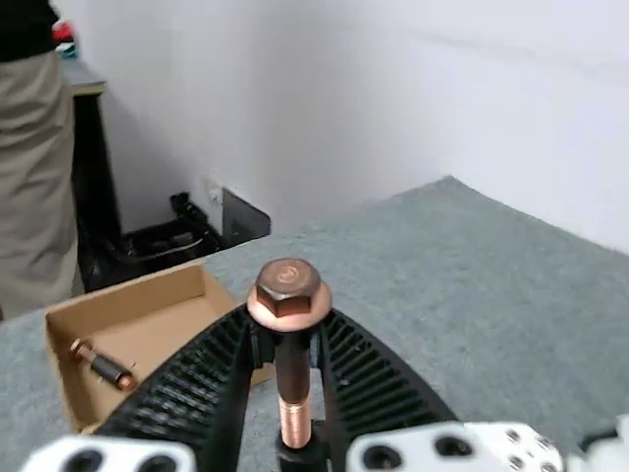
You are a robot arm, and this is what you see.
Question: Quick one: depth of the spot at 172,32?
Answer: The depth is 130 cm.

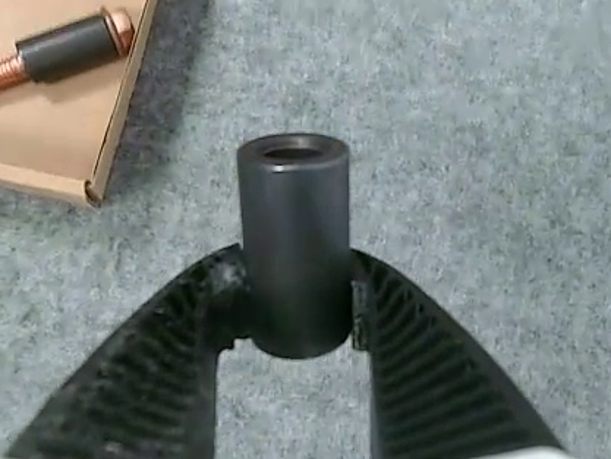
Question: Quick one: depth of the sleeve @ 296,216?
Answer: The depth is 11 cm.

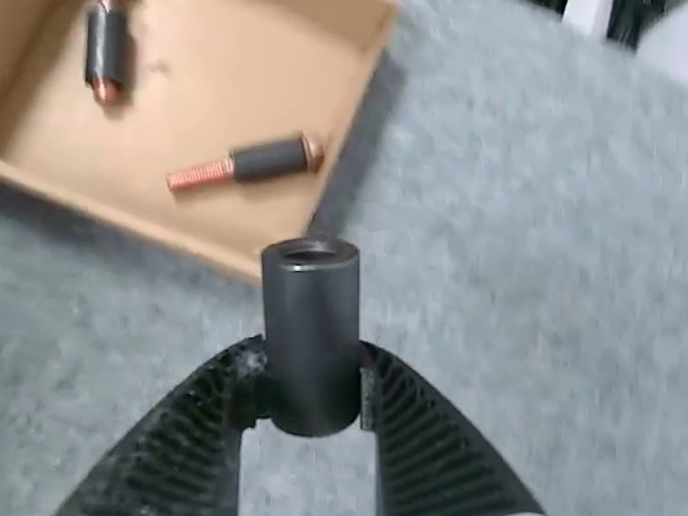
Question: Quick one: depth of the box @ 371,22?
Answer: The depth is 29 cm.

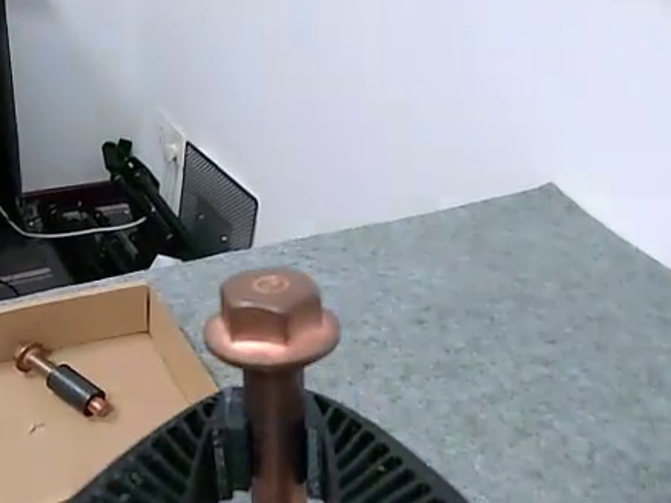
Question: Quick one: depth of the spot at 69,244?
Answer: The depth is 157 cm.

